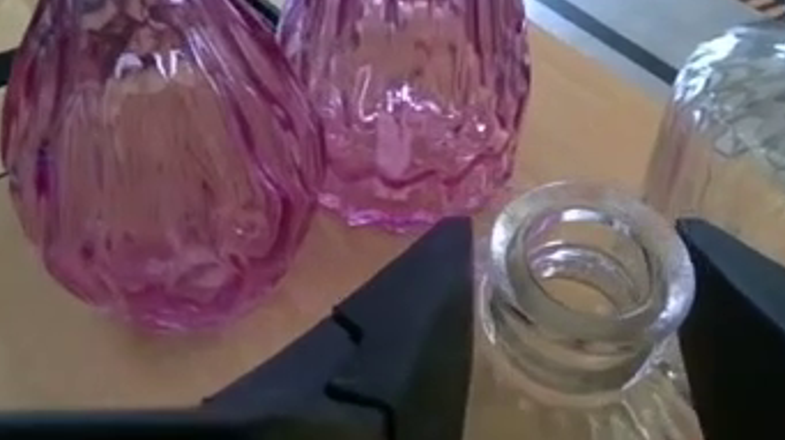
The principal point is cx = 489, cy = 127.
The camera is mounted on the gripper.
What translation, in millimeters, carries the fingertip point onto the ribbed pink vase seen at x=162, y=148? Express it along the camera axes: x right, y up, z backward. (-72, 14, -25)
